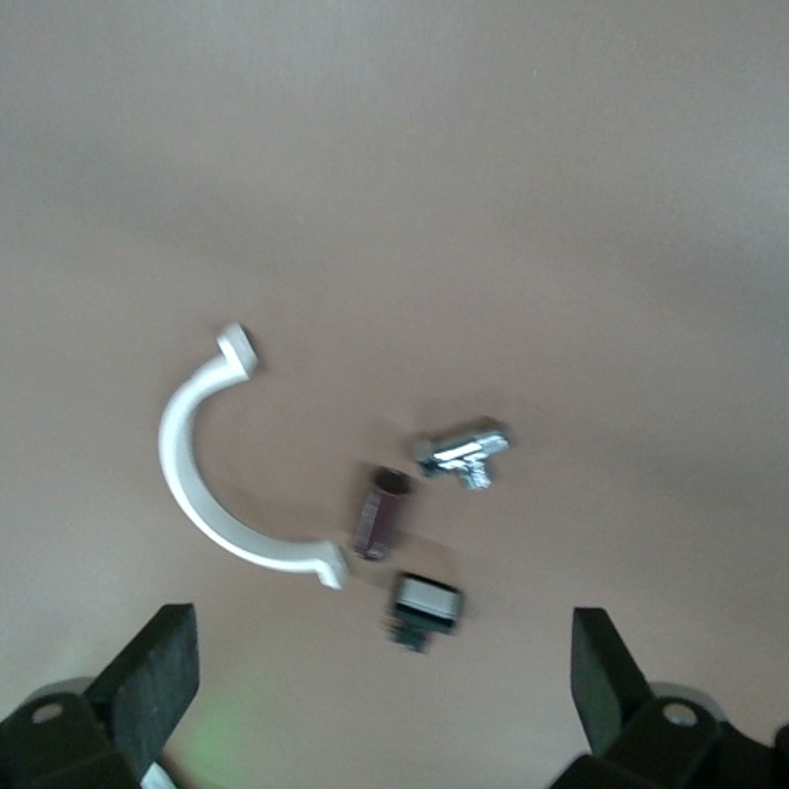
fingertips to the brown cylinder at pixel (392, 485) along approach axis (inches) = 10
